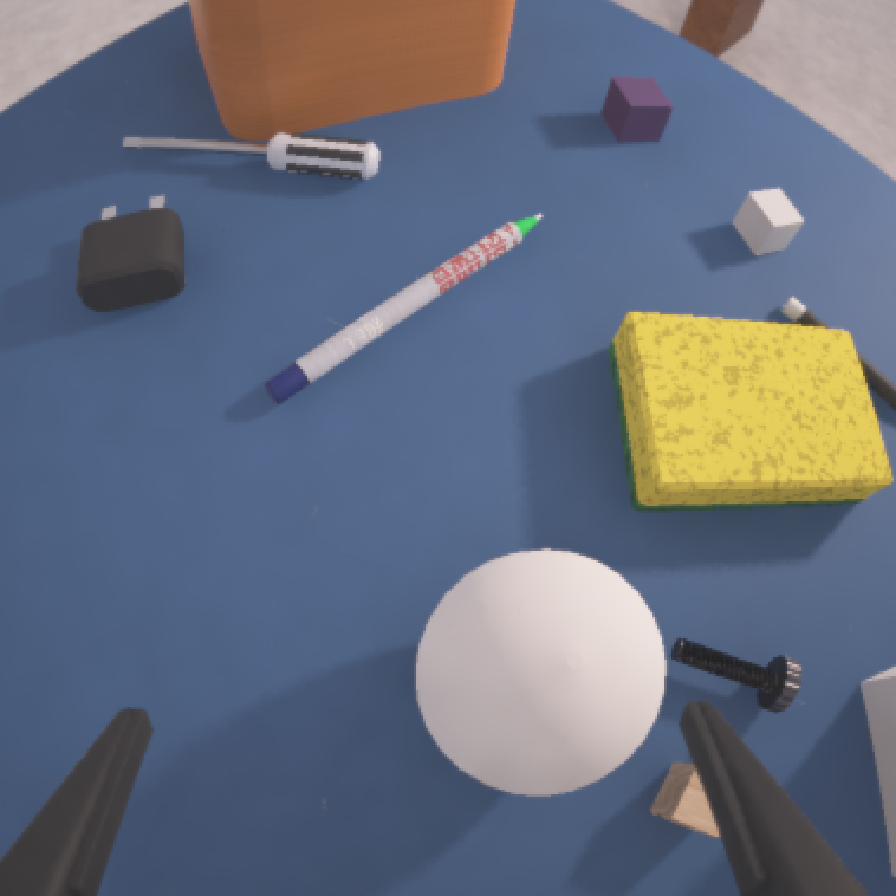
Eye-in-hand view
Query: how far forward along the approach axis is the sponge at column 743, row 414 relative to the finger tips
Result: Only counting the approach direction, the sponge at column 743, row 414 is forward of the fingertip plane by 0.122 m.
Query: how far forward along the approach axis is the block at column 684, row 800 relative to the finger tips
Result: Only counting the approach direction, the block at column 684, row 800 is forward of the fingertip plane by 0.031 m.
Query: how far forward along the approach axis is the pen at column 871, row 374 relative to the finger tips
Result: Only counting the approach direction, the pen at column 871, row 374 is forward of the fingertip plane by 0.159 m.
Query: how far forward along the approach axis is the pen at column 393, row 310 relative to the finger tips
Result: Only counting the approach direction, the pen at column 393, row 310 is forward of the fingertip plane by 0.166 m.
